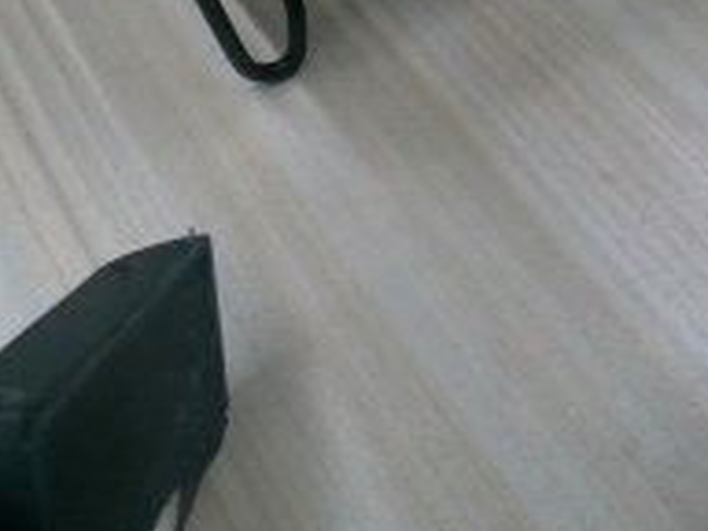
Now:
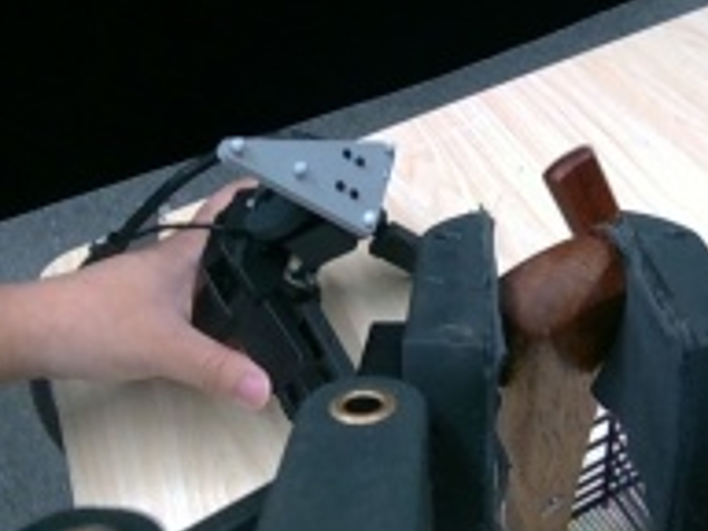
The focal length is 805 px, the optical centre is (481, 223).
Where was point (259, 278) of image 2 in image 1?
out of view
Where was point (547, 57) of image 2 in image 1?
out of view
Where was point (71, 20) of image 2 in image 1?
out of view
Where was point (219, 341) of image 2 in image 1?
out of view
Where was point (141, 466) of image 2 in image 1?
out of view
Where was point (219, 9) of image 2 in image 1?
out of view
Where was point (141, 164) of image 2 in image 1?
out of view
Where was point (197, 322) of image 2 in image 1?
out of view
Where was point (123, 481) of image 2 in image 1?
out of view
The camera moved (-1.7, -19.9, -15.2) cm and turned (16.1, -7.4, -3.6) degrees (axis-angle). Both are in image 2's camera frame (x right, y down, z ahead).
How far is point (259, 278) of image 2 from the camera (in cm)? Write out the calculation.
Match in image 1: out of view, so can't triangulate
Depth ≈ 35.2 cm
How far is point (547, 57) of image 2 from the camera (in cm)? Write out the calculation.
Match in image 1: out of view, so can't triangulate
Depth ≈ 154.2 cm
